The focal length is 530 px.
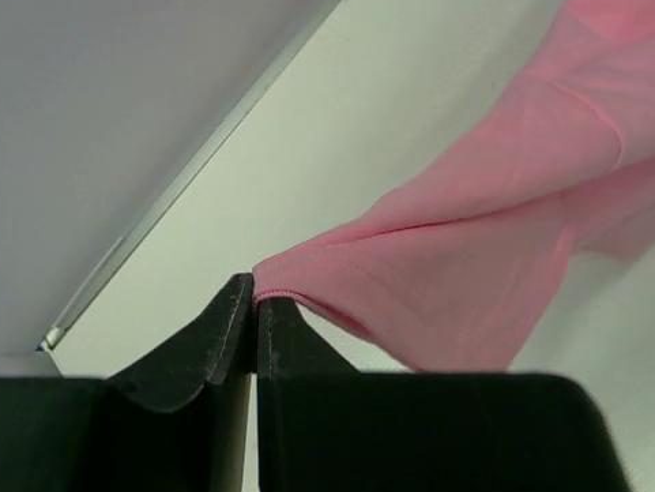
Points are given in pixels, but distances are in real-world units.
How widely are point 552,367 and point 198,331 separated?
0.47 m

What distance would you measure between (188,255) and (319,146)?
8.36 inches

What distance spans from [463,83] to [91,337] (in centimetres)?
55.9

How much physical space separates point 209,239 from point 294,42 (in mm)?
267

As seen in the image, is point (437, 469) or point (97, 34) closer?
point (437, 469)

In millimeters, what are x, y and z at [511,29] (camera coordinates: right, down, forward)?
(190, -225, 561)

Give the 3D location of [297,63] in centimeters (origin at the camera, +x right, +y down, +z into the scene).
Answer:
(-3.7, -22.5, 64.8)

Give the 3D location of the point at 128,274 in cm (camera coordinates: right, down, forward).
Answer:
(-26.4, 3.8, 68.8)

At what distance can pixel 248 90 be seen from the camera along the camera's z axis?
66.9 centimetres

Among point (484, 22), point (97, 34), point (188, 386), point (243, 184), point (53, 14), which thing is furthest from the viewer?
point (243, 184)

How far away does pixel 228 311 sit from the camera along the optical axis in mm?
111

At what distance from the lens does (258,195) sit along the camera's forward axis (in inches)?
25.07

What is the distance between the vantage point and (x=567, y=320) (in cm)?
50.0

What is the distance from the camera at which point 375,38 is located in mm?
615

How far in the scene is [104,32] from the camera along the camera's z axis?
1.556 ft

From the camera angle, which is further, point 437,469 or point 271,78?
point 271,78

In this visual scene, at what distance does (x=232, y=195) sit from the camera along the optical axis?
0.65 m

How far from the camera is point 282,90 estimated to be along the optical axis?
649 mm

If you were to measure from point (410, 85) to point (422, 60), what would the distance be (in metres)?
0.03

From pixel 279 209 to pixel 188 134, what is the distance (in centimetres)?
16.2

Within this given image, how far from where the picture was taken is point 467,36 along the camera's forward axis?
57.6 cm

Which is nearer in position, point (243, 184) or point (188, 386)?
point (188, 386)

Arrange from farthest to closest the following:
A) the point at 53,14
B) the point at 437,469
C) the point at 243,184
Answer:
the point at 243,184
the point at 53,14
the point at 437,469
